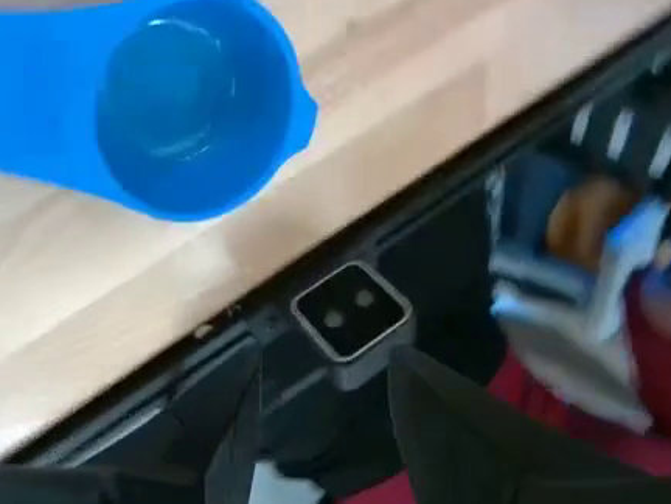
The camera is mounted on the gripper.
**Question:** Right or left: which way to slide the gripper toward the blue measuring cup @ column 132, row 100?
**Answer:** Left

**Question:** Let me know the depth of the blue measuring cup @ column 132, row 100. A rough figure will do.
**Answer:** 15 centimetres

**Question:** Please report the up or down distance, in the wrist camera image, between the gripper's pointing line and the blue measuring cup @ column 132, row 100. A rough figure will do.
**Answer:** Up by 5 centimetres

